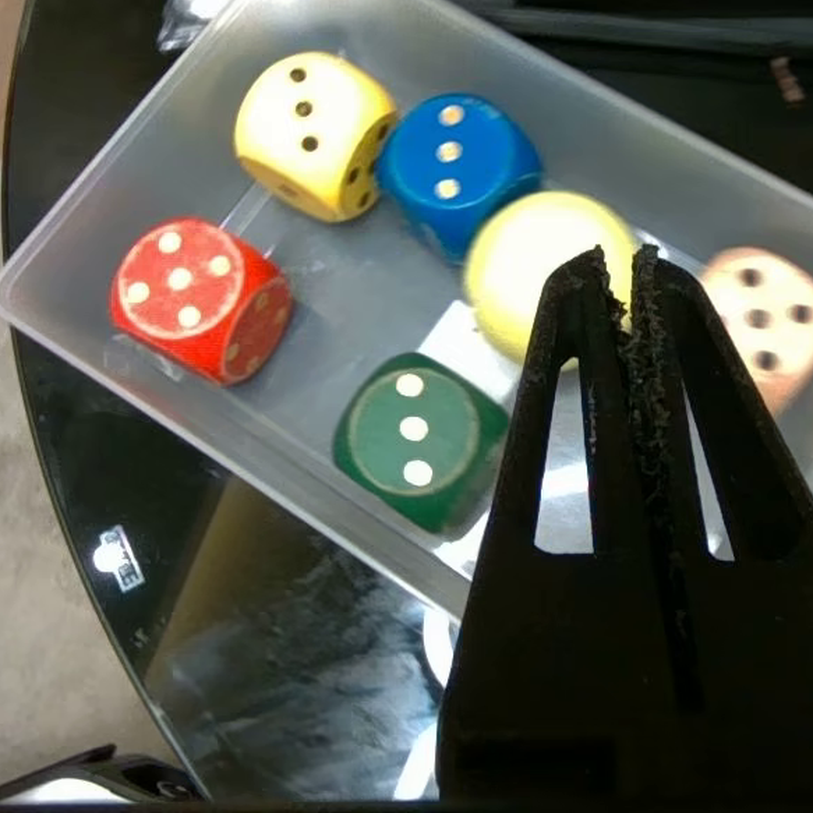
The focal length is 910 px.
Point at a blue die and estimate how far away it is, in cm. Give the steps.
Location: (458, 159)
Edges: (405, 212), (507, 118)
Span in pixels = sqrt((507 - 405)**2 + (212 - 118)**2) = 139 px
Physical span ~ 5.2 cm
Depth = focal length * physical span / span in pixels = 910 * 5.2 / 139 = 34.0 cm
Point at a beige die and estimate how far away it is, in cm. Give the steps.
Location: (774, 306)
Edges: (743, 246), (811, 375)
Span in pixels = sqrt((811 - 743)**2 + (375 - 246)**2) = 146 px
Physical span ~ 5.1 cm
Depth = focal length * physical span / span in pixels = 910 * 5.1 / 146 = 31.8 cm
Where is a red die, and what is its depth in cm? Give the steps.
Location: (198, 301)
Edges: (128, 254), (280, 340)
Span in pixels = sqrt((280 - 128)**2 + (340 - 254)**2) = 175 px
Physical span ~ 6.4 cm
Depth = focal length * physical span / span in pixels = 910 * 6.4 / 175 = 33.3 cm
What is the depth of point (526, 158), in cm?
34.3
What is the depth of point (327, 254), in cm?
38.4
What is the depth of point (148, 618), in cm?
34.0
